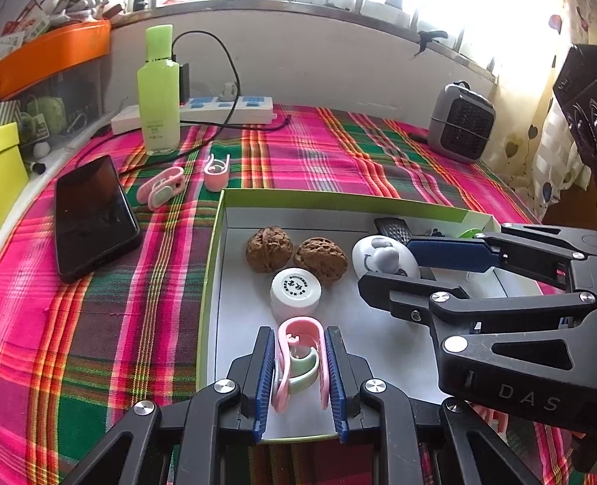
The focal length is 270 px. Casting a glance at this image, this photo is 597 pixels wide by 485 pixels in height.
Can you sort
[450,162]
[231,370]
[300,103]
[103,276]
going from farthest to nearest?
[300,103], [450,162], [103,276], [231,370]

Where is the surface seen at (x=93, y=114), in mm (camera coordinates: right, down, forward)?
(-401, -266, 365)

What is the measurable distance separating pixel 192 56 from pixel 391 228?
512 millimetres

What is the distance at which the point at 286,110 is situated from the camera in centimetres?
42.2

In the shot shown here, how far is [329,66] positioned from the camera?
0.47 meters

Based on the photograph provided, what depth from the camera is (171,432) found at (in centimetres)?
5.6

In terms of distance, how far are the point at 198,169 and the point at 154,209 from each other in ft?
0.24

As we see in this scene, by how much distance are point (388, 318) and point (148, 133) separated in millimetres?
295

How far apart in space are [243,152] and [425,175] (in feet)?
0.73

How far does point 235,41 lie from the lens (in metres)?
0.41

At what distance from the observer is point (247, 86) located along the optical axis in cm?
47.8

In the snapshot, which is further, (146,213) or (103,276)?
(146,213)

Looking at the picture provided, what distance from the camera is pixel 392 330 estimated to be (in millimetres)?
148

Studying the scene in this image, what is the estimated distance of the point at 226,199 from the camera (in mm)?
166

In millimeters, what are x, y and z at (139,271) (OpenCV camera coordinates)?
(-106, 17, 155)

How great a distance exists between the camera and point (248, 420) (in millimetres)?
64

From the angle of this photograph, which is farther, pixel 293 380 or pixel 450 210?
pixel 450 210

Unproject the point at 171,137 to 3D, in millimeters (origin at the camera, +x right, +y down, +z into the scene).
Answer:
(-143, -123, 264)

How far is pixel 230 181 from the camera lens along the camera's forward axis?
0.776 feet

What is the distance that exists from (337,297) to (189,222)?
0.12 metres

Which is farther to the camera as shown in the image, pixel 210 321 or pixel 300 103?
pixel 300 103

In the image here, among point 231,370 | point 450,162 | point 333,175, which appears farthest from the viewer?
point 450,162

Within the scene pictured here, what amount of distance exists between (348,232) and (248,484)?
0.576 feet
